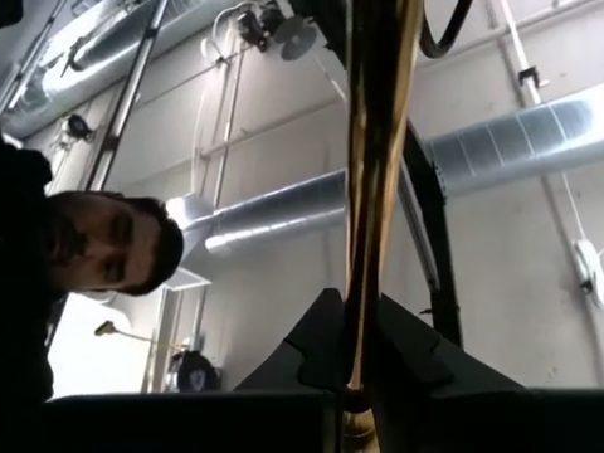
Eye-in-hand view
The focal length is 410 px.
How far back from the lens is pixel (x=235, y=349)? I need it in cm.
257.0
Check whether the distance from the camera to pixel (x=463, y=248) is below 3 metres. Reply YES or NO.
YES.
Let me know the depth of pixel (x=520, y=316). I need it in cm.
177.1
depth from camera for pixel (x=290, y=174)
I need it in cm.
295.8
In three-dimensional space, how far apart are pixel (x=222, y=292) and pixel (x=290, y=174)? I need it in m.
0.963
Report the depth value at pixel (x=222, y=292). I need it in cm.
279.5
